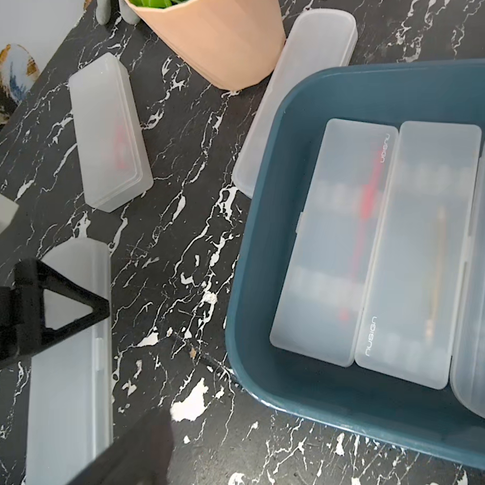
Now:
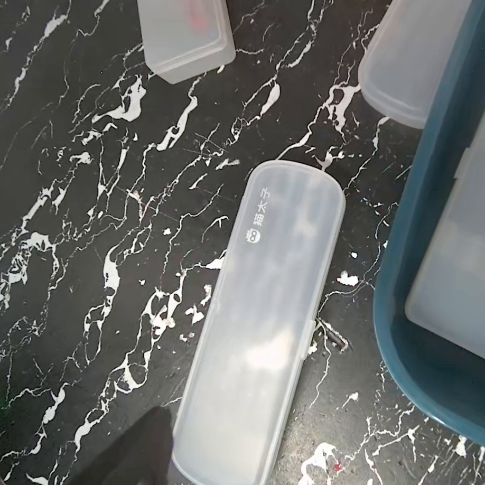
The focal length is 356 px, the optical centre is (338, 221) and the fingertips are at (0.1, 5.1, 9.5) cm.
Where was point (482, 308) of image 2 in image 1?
[325, 324]
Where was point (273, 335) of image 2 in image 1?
[190, 389]
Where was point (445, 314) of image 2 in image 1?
[299, 335]
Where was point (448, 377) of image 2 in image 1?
[310, 385]
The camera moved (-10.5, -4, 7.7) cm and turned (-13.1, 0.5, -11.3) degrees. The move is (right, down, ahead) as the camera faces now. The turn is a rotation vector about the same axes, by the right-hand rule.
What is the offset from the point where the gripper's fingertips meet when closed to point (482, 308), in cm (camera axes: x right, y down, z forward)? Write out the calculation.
In image 1: (325, 324)
Lens distortion: small
Corrected for the turn = (325, 324) rotated by (13.1, -0.5, 11.3) degrees = (311, 236)
Disparity in x = 311 - 482 = -171 px
Pixels from centre = 311 - 338 = -27 px
Depth = (focal length × move right - pixels from centre × move ahead) / disparity = (356 × (-10.5) - (-27) × 7.7) / (-171) = (-3738 - (-207.9)) / (-171) = -3530.1 / (-171) = 20.6 cm
Right of the camera ≈ 8.4 cm
Down from the camera ≈ 4.7 cm
Offset = (right, down, depth) - fingertips = (8.4, 4.7, 20.6) - (0.1, 5.1, 9.5) = (8.3, -0.4, 11.1) cm
Between the fingers? no
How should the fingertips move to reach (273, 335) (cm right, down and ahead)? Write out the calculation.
In image 1: (190, 389)
Lens distortion: small
Corrected for the turn = (190, 389) rotated by (13.1, -0.5, 11.3) degrees = (176, 269)
Disparity in x = 176 - 273 = -97 px
Pixels from centre = 176 - 338 = -162 px
Depth = (focal length × move right - pixels from centre × move ahead) / disparity = (356 × (-10.5) - (-162) × 7.7) / (-97) = (-3738 - (-1247.4)) / (-97) = -2490.6 / (-97) = 25.7 cm
Right of the camera ≈ -4.7 cm
Down from the camera ≈ 7.6 cm
Offset = (right, down, depth) - fingertips = (-4.7, 7.6, 25.7) - (0.1, 5.1, 9.5) = (-4.8, 2.5, 16.2) cm
Between the fingers? no
